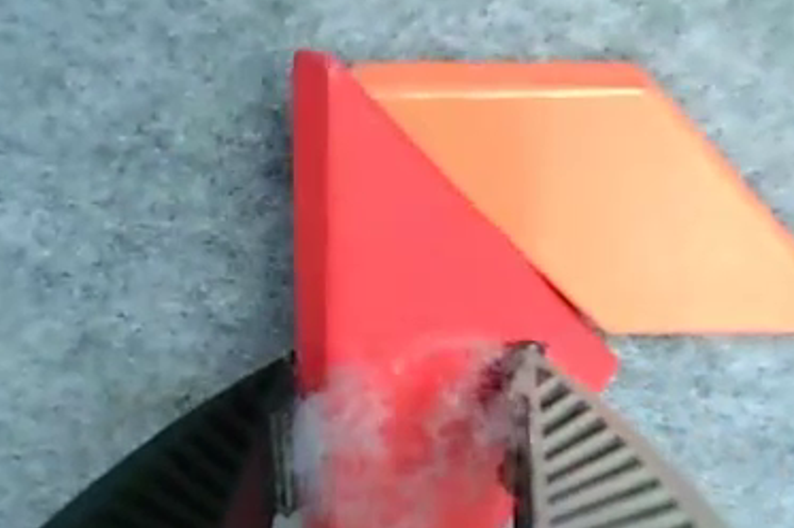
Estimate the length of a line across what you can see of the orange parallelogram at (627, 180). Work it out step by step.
Actual span: about 2.3 cm
Endpoints: (537, 268), (689, 122)
Span in the image = sqrt((689 - 537)^2 + (268 - 122)^2) = 211 px
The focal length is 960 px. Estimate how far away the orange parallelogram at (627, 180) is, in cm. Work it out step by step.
Depth = focal length * actual span / span in the image = 960 * 2.3 / 211 = 10.5 cm
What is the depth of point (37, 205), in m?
0.112
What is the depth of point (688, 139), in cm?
10.0
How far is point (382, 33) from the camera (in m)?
0.098
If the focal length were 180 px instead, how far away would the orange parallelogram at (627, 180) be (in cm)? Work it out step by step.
Depth = focal length * actual span / span in the image = 180 * 2.3 / 211 = 2.0 cm
